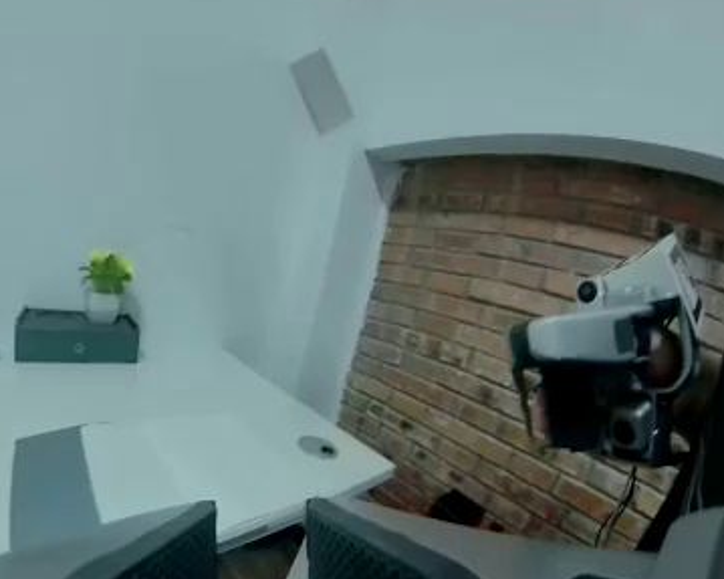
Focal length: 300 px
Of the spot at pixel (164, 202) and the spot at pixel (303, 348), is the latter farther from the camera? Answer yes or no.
yes

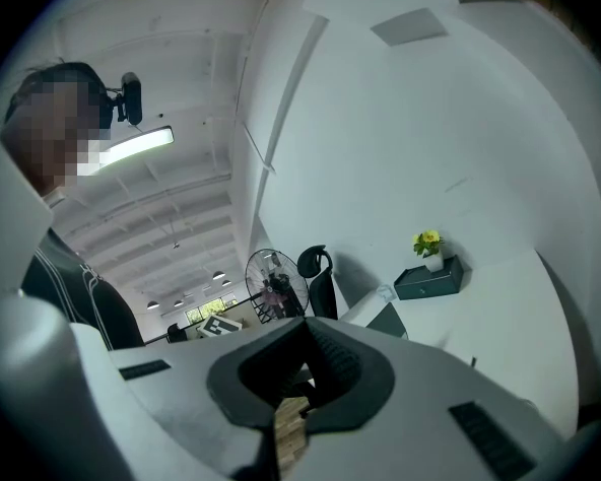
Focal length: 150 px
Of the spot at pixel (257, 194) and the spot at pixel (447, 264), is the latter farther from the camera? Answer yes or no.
no

